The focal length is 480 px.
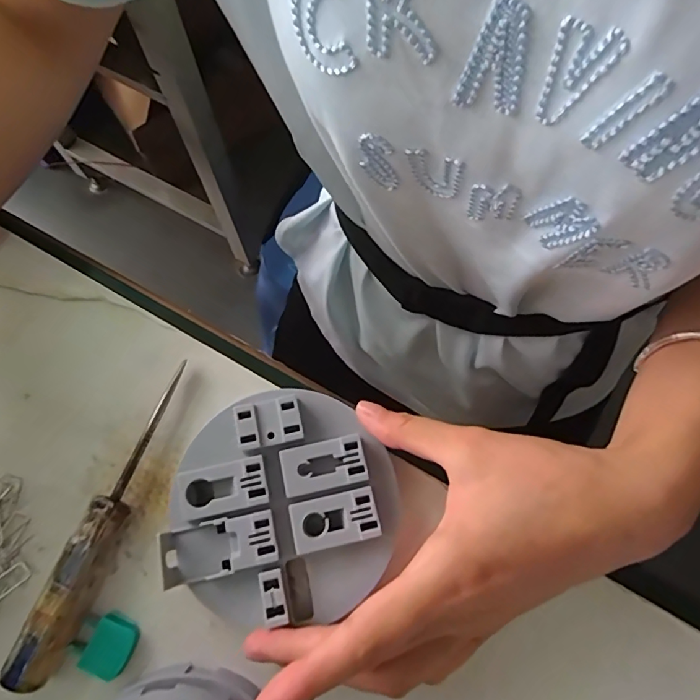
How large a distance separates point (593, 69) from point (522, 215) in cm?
6.0

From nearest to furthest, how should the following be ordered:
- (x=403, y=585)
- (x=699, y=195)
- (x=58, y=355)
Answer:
(x=699, y=195), (x=403, y=585), (x=58, y=355)

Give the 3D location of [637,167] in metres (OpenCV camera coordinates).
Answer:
(0.089, -0.057, 0.150)

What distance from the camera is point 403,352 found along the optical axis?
36.6 cm

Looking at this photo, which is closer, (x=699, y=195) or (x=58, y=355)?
(x=699, y=195)

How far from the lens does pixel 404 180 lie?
20.7cm

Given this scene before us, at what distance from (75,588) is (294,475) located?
0.10m

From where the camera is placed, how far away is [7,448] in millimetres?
239

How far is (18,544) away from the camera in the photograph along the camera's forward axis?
0.734 ft

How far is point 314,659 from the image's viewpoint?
0.16 metres

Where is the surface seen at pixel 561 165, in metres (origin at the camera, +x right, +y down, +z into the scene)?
(0.071, -0.062, 0.163)

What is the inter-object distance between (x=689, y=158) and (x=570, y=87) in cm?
4.1

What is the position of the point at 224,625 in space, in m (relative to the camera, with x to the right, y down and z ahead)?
(-0.056, 0.122, 0.215)

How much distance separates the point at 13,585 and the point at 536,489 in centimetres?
23.1

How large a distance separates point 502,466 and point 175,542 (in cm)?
14.5

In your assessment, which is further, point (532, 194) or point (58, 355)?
point (58, 355)

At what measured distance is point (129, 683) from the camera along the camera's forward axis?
8.23 inches

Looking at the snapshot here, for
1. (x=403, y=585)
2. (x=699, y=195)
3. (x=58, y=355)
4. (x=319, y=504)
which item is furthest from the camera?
(x=58, y=355)

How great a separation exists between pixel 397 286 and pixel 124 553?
219 millimetres

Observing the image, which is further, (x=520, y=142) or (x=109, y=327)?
(x=109, y=327)

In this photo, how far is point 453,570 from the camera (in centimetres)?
17.1

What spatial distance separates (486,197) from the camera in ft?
0.63

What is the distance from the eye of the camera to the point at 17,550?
8.78 inches
